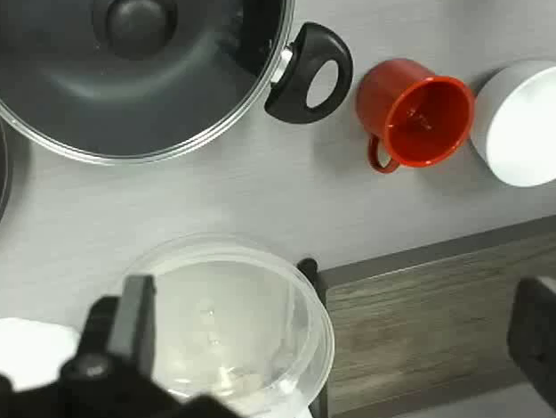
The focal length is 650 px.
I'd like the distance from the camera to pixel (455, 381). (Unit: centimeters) 93.3 cm.
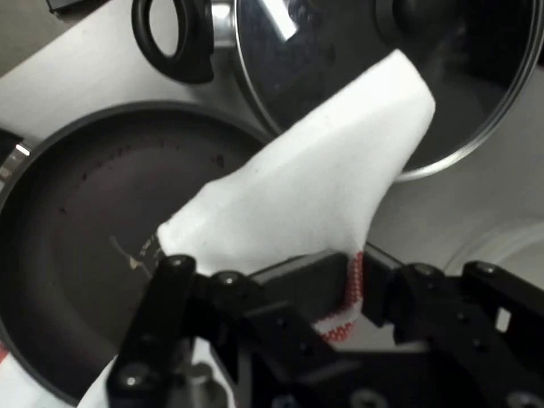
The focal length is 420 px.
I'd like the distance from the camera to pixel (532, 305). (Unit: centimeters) 11.3 cm.
